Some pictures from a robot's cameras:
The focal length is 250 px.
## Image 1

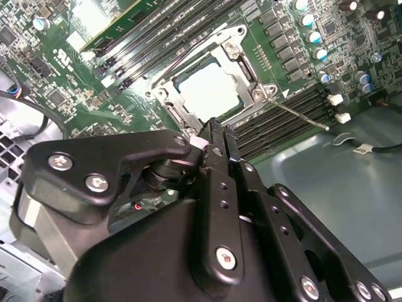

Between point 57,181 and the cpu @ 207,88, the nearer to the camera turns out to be point 57,181.
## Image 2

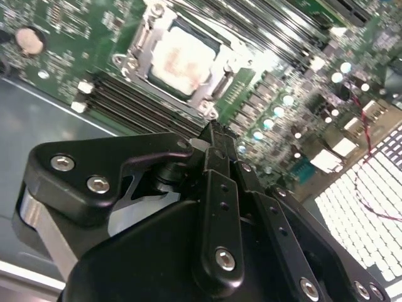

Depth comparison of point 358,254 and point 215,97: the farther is point 215,97.
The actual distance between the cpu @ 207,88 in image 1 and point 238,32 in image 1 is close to 2in.
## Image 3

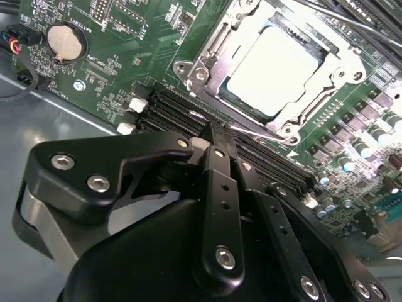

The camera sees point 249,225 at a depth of 4in.
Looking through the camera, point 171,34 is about 6in away.
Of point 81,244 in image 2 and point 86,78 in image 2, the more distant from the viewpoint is point 86,78 in image 2.
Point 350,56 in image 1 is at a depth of 8in.
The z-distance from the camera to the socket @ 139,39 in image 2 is 8in.
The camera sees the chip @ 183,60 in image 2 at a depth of 8in.
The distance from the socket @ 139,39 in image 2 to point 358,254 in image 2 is 9in.
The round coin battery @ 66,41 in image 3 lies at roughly 6in from the camera.
